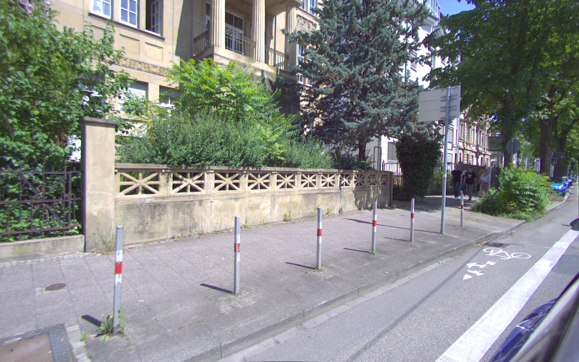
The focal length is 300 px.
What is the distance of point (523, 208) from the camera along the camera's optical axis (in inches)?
449

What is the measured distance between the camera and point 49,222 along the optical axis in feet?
15.3

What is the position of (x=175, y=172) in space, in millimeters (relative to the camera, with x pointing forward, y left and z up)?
(5803, 2136, 98)

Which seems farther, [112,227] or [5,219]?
[112,227]

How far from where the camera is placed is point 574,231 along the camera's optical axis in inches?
331

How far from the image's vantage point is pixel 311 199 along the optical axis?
8.64m

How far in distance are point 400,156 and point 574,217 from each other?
6.67m

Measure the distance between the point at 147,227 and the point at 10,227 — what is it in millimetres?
1837

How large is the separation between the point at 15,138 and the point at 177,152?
2.35 metres

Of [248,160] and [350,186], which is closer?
[248,160]

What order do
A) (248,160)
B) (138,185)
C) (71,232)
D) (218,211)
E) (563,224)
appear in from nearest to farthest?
(71,232) → (138,185) → (218,211) → (248,160) → (563,224)

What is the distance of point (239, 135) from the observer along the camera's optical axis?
7037 millimetres

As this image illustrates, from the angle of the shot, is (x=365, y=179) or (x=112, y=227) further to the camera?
(x=365, y=179)

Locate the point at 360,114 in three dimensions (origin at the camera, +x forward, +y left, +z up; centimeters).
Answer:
(1117, -278, 226)

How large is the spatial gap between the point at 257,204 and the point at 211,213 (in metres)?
1.26

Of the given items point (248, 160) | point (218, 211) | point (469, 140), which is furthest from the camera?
point (469, 140)

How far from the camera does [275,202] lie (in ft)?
25.1

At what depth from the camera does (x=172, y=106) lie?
963 cm

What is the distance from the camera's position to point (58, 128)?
15.7 feet

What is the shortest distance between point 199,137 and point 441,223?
700 cm

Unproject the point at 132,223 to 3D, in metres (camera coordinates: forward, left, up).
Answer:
(5.23, 2.68, -0.77)

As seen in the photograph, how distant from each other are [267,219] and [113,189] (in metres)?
3.41

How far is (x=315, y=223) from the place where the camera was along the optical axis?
7759 millimetres
